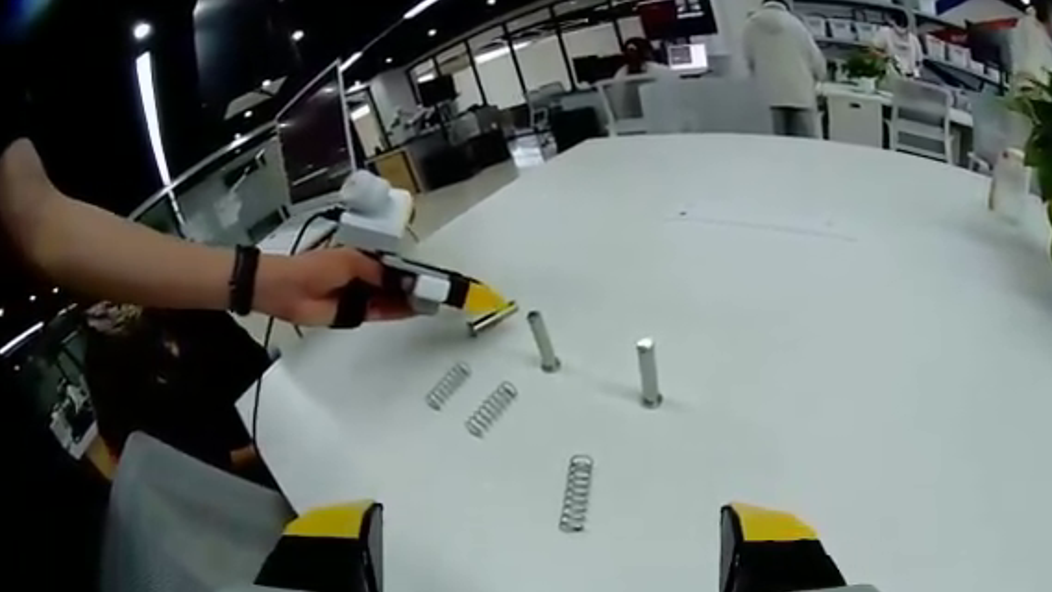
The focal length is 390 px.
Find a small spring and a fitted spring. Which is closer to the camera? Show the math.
Small spring: pixel (452, 380), depth: about 37.7 cm
Fitted spring: pixel (489, 411), depth: about 33.0 cm
Depths: 33.0 < 37.7
Closer: fitted spring
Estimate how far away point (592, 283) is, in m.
0.444
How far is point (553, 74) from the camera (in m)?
4.873
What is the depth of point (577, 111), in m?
4.234
